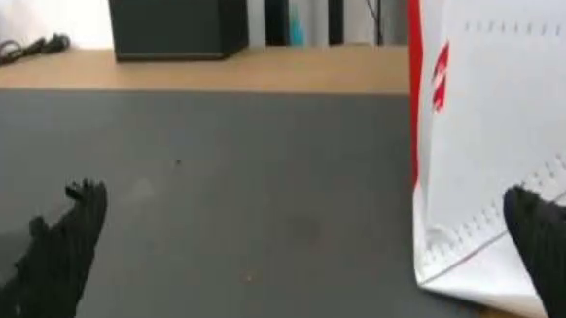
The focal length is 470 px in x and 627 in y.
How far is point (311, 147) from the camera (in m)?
0.434
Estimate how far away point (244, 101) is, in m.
0.569
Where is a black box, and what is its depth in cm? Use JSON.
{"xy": [177, 17], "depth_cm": 75.0}
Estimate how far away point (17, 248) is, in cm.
9.2
